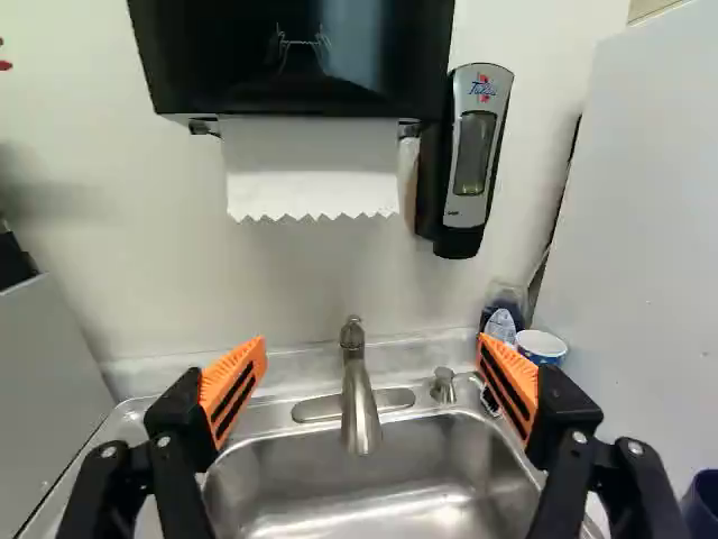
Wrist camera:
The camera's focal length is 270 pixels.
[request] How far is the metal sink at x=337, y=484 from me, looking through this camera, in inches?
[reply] 21.8 in.
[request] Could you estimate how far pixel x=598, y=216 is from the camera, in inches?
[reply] 17.7 in.
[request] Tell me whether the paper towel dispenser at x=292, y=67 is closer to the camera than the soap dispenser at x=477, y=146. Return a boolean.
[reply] True
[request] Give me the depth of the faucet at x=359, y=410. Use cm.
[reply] 32.4 cm.
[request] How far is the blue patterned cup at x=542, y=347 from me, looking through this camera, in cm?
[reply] 52.0 cm.
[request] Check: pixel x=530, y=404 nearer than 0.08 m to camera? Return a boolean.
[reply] False
